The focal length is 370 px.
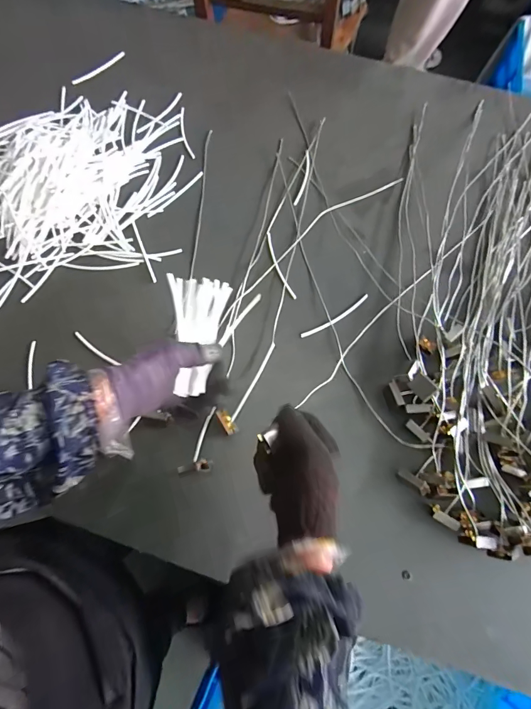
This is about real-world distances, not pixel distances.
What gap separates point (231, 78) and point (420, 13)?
1.374 m

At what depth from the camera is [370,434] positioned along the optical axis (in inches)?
19.33

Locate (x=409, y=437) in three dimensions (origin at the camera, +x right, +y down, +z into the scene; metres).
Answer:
(0.191, 0.110, 0.493)

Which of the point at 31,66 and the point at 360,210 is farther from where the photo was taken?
the point at 31,66

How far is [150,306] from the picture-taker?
0.553 metres

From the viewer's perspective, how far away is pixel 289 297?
1.847 feet

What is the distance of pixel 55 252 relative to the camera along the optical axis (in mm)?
567

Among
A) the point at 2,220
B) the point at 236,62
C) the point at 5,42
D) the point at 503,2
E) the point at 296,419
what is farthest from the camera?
the point at 503,2

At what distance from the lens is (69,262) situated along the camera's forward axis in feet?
1.863

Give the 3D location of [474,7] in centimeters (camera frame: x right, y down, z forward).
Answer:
(97.8, -162.4, 173.7)

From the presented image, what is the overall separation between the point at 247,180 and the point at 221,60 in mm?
285

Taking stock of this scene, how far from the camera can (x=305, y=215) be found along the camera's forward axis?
1.989ft

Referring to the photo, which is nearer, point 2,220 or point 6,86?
point 2,220

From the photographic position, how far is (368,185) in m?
0.636

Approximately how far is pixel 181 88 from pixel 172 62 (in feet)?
0.341

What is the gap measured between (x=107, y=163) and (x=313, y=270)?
402mm

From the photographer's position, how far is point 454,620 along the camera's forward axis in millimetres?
431

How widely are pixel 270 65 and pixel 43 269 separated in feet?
1.858

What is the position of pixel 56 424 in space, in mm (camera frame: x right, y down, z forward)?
(-181, 61, 315)

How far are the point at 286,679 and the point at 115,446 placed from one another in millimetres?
227

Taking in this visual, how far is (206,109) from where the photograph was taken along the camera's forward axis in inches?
26.59

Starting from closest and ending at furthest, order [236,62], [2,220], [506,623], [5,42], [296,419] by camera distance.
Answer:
1. [296,419]
2. [506,623]
3. [2,220]
4. [236,62]
5. [5,42]
